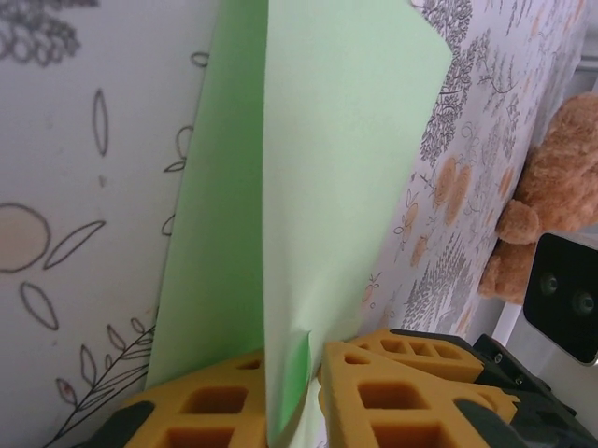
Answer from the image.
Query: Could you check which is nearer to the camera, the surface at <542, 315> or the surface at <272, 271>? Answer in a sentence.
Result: The surface at <272, 271> is in front.
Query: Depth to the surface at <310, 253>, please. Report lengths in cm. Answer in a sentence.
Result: It's about 9.7 centimeters away.
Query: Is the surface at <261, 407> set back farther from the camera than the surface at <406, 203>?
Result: No.
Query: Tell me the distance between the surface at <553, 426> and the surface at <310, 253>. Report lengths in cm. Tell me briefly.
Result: Approximately 10.3 centimeters.
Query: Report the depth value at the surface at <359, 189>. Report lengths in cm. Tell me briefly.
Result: Close to 10.9 centimeters.
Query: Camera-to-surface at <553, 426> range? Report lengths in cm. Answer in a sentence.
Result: The depth is 12.0 centimeters.
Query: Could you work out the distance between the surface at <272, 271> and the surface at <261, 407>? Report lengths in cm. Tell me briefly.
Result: Roughly 2.7 centimeters in a straight line.
